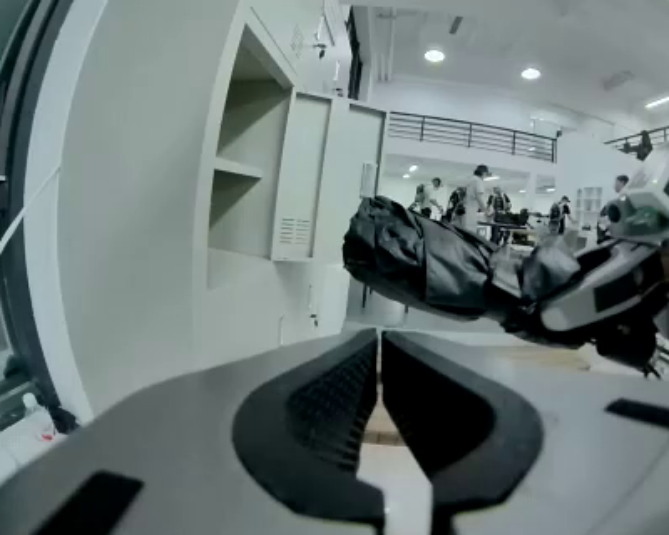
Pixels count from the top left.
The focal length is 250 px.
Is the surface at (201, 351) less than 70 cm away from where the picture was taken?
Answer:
yes
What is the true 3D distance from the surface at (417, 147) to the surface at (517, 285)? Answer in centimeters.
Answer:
322.9
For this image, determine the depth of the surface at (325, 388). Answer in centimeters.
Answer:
8.2
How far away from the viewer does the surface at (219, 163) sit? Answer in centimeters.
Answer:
41.1
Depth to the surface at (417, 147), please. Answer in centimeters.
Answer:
285.7
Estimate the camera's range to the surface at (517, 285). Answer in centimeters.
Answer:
16.8
